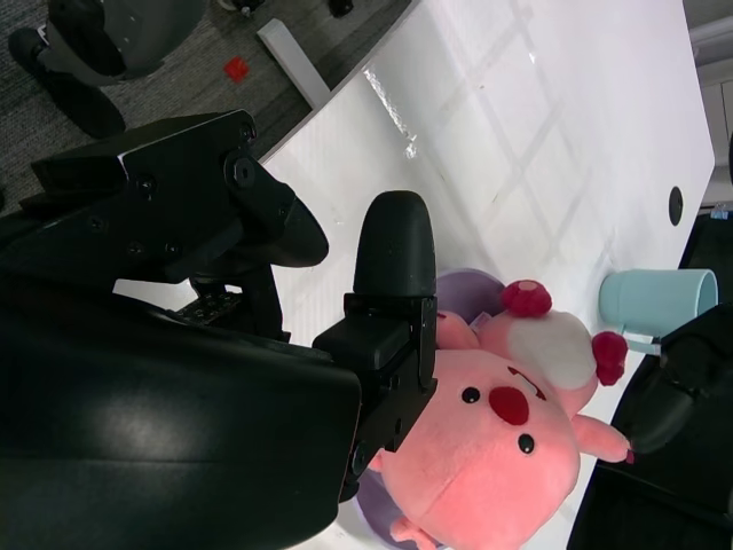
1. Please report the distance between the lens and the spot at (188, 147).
About 7.8 cm.
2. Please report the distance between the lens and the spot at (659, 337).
About 51.0 cm.
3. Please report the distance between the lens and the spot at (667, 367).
About 24.7 cm.
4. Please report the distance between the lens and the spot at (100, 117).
About 77.4 cm.
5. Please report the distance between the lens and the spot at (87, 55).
About 52.4 cm.
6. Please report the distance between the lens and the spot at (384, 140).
About 31.0 cm.
